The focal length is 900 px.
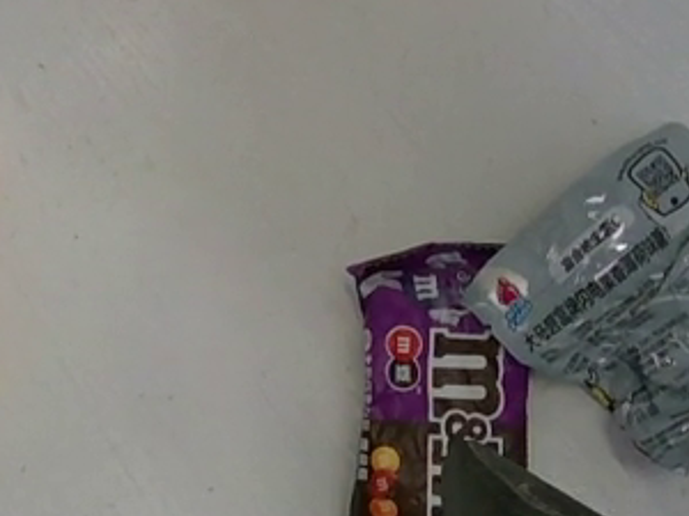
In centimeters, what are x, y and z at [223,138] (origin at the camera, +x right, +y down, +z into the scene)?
(-4.5, -4.3, 33.3)

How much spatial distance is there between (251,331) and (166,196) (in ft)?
0.20

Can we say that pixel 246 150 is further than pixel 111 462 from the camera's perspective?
Yes

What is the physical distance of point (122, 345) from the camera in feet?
1.02

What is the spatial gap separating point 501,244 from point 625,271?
1.52 inches

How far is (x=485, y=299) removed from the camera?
28.8cm

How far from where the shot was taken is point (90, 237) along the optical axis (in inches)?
12.75

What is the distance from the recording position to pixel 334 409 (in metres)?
0.30

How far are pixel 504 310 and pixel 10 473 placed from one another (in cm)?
17.6

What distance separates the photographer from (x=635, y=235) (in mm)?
294

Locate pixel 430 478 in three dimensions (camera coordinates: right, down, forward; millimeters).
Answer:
(26, 69, 279)

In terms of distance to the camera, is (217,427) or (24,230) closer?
(217,427)

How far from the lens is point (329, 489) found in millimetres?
295

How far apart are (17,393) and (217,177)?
0.11 meters

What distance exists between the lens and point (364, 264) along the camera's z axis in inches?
11.61

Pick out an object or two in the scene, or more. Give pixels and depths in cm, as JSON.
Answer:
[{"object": "silver packet", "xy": [637, 287], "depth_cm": 29.4}, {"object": "purple-brown packet", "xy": [421, 452], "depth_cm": 28.1}]

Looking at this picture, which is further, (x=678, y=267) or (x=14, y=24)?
(x=14, y=24)

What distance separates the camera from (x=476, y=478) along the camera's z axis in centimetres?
13.5
